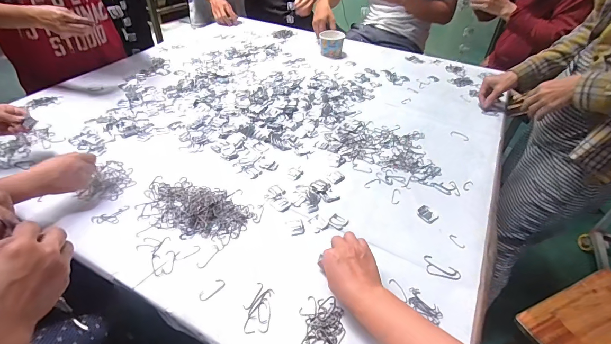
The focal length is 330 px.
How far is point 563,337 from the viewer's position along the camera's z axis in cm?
62.5

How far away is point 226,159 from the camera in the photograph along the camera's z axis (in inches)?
29.10

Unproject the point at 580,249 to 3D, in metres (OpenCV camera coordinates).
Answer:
(1.311, 0.367, 1.565)

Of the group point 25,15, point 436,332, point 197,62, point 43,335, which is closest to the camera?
point 436,332

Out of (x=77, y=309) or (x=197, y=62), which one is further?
(x=197, y=62)

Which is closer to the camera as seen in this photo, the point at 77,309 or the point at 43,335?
the point at 43,335

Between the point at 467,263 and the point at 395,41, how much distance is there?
1234 millimetres

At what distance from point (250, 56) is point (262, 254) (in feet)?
2.886

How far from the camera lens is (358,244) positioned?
1.569ft

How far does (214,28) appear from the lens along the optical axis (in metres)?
1.481

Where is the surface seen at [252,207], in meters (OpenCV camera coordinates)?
(-0.101, 0.068, 0.627)

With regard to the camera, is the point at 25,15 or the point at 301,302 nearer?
the point at 301,302

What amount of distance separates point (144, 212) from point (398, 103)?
0.731 m

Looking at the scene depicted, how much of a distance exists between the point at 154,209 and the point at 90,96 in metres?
0.590

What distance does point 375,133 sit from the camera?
0.841 m

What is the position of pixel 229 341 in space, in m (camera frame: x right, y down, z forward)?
(-0.103, 0.229, 0.444)

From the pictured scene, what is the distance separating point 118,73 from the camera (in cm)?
110.4

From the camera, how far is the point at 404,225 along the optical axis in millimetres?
611

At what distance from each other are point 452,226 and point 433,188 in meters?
0.106

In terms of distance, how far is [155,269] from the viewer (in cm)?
52.3

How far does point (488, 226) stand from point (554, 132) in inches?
14.75

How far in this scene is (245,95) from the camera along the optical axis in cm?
95.0

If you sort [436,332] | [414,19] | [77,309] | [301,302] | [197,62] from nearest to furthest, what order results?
[436,332] < [301,302] < [77,309] < [197,62] < [414,19]
